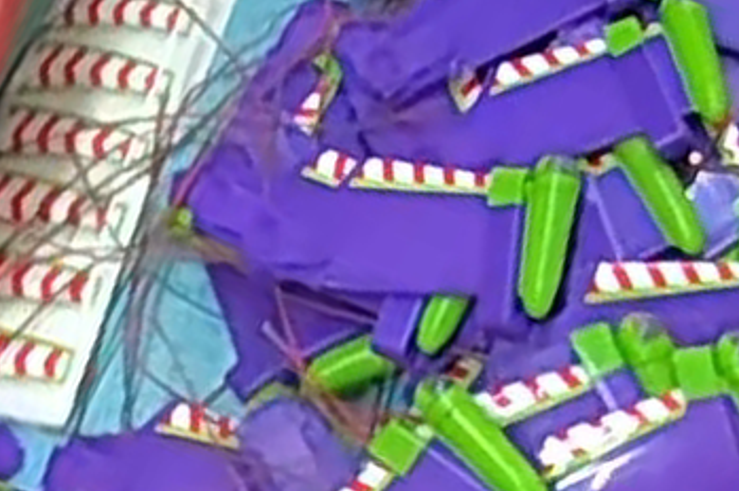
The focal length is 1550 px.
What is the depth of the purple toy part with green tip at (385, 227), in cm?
42.9
